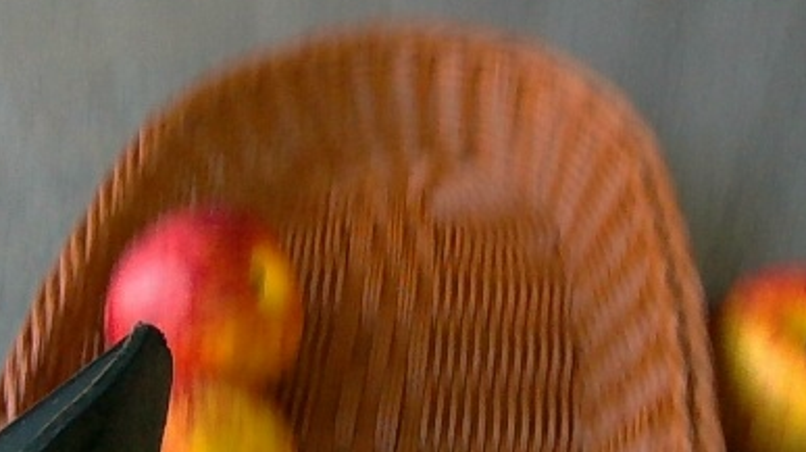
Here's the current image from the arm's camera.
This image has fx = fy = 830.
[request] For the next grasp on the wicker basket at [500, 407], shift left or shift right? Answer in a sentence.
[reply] The wicker basket lies to the gripper's right.
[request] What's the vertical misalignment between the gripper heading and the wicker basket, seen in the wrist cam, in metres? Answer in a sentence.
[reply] In the wrist camera image, the vertical offset of the wicker basket from the gripper's pointing line is 0.166 meters down.
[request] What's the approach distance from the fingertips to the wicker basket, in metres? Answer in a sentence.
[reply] The forward offset of the wicker basket from the gripper's fingertips along the gripper's pointing direction is 0.156 meters.
